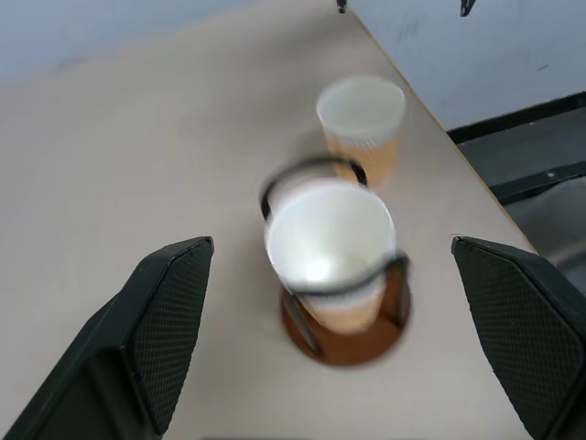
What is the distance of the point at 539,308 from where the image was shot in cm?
6.7

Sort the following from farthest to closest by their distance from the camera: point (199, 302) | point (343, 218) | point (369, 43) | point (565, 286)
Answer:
point (369, 43)
point (343, 218)
point (199, 302)
point (565, 286)

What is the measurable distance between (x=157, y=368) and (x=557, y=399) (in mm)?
72

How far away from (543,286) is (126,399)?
0.258ft

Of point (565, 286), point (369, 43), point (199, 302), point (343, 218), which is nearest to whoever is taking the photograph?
point (565, 286)

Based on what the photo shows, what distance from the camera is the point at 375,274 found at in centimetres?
19.2

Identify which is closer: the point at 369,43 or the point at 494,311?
the point at 494,311

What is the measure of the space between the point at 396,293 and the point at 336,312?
7.9 cm

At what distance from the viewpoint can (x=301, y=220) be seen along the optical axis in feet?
0.778

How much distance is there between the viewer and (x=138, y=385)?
0.062m

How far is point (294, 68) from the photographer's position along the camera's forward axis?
0.469 meters

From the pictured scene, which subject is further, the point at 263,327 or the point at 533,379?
the point at 263,327

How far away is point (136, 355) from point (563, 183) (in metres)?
0.571

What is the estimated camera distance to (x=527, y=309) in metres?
0.070

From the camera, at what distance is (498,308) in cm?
8.1

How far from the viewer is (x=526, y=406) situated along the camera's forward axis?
0.071 metres

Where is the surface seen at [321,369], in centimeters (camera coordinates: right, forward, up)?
(2.1, 27.0, -11.1)

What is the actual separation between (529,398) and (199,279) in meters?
0.076

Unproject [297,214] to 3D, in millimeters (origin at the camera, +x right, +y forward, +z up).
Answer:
(2, 233, 5)

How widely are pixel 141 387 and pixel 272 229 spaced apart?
158 mm

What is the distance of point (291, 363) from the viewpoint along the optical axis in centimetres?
27.5

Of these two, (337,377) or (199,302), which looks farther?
(337,377)

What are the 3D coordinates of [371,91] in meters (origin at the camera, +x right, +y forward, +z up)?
(0.066, 0.306, 0.111)
